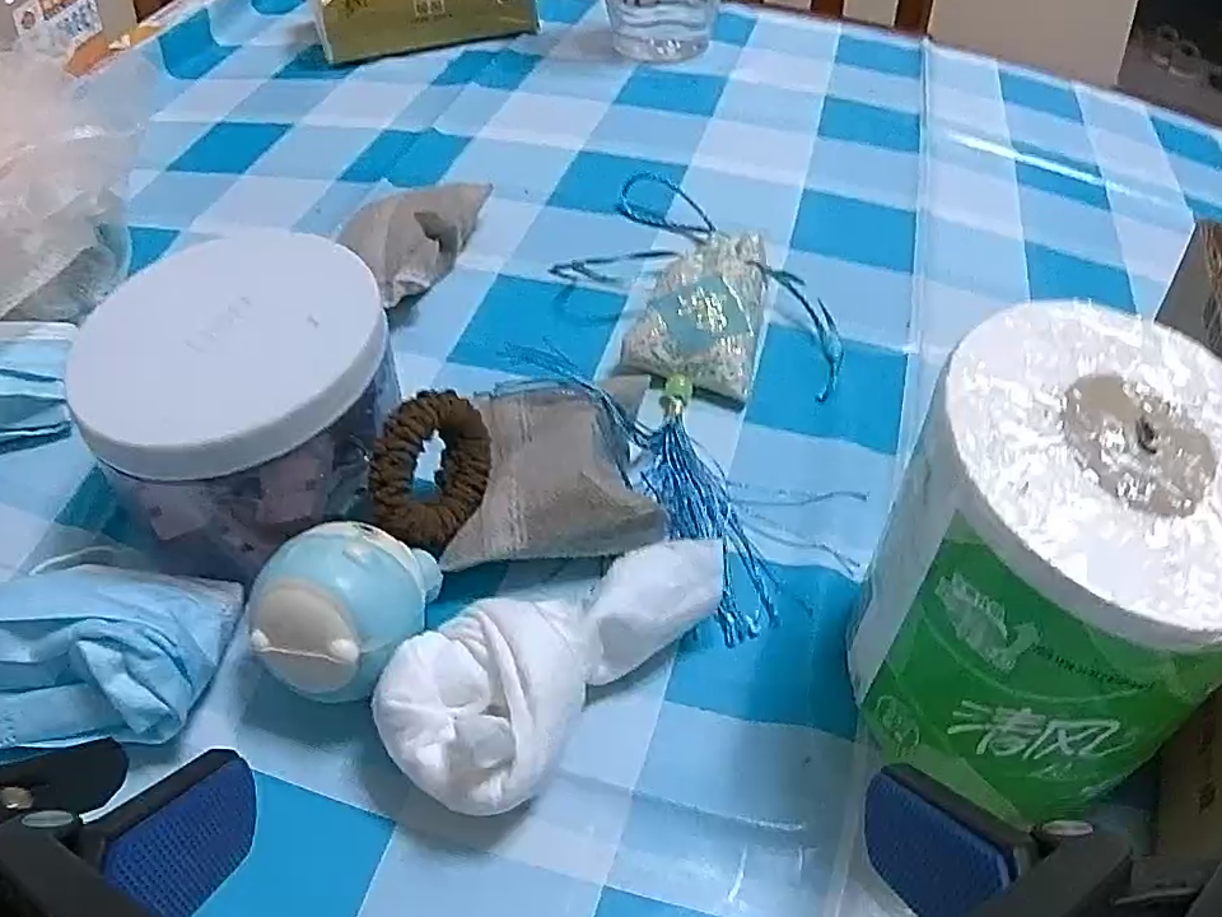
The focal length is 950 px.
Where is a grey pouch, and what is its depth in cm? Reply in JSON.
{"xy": [556, 497], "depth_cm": 26.9}
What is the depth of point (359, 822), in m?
0.235
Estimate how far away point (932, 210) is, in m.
0.405
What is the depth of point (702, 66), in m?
0.499
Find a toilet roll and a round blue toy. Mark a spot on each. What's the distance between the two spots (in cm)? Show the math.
Toilet roll: pixel (1094, 538), depth ~ 16.5 cm
Round blue toy: pixel (337, 595), depth ~ 22.7 cm
Gap across the image ~ 15.9 cm
Depth gap = 22.7 - 16.5 = 6.2 cm
Straight-line distance = sqrt(gap across the image**2 + depth gap**2) = sqrt(15.9**2 + 6.2**2) = 17.1 cm
